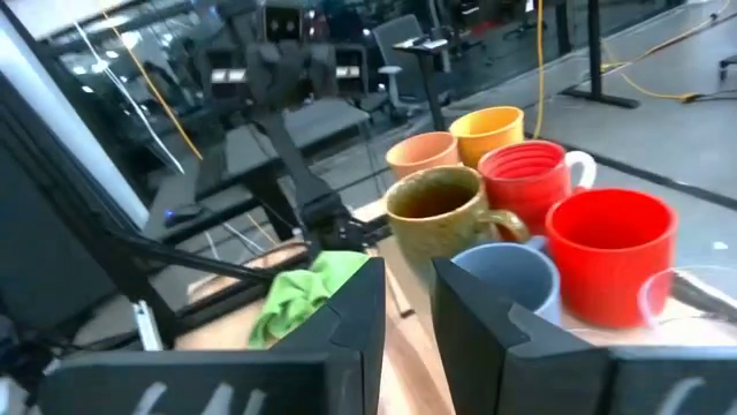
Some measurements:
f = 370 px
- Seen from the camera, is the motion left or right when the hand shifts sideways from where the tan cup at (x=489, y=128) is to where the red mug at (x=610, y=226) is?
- right
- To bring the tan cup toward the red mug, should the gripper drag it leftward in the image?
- no
